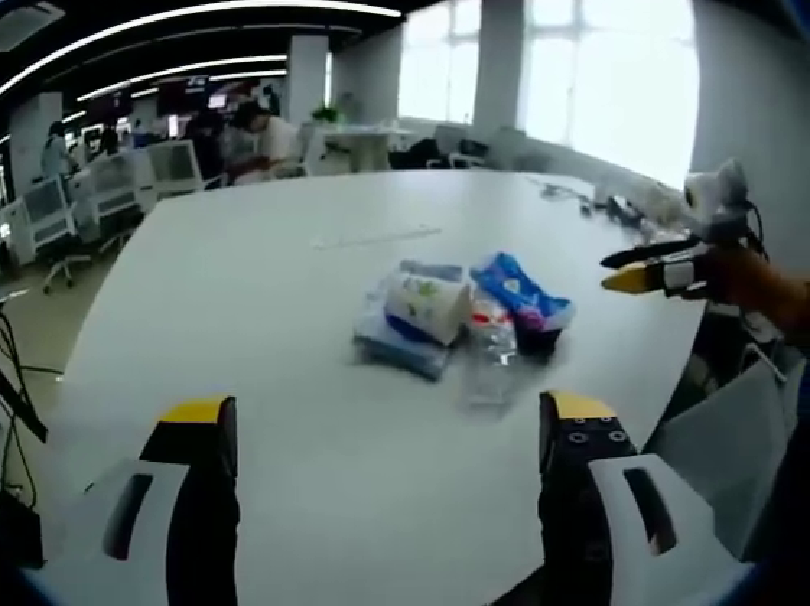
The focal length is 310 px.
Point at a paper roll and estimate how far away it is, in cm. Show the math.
Position in the image: (429, 303)
Edges: (423, 331), (431, 279)
Apparent size = sqrt((431 - 423)^2 + (331 - 279)^2) = 53 px
Real size ≈ 6.0 cm
Distance from the camera = focal length * real size / apparent size = 310 * 6.0 / 53 = 35.1 cm
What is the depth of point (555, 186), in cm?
126.3
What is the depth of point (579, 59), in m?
1.74
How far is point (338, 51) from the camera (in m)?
5.48
